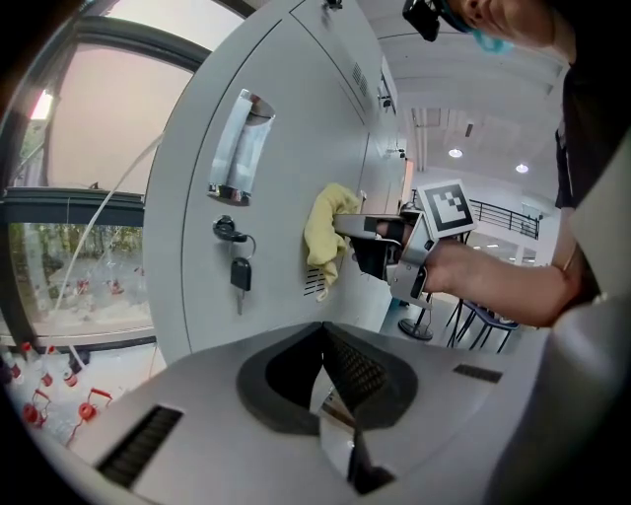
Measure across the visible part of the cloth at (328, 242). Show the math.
Actual size ≈ 6.0 cm
Edge pixels: (304, 234), (346, 248)
Size in the image = √((346 − 304)² + (248 − 234)²) = 44 px
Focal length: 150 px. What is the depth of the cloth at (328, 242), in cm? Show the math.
Distance from the camera = focal length × actual size / size in the image = 150 × 6.0 / 44 = 20.5 cm
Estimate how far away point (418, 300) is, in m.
0.164
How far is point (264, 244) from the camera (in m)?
0.163
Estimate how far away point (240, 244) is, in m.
0.139
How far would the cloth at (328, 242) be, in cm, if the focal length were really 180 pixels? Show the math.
Distance from the camera = focal length × actual size / size in the image = 180 × 6.0 / 44 = 24.5 cm
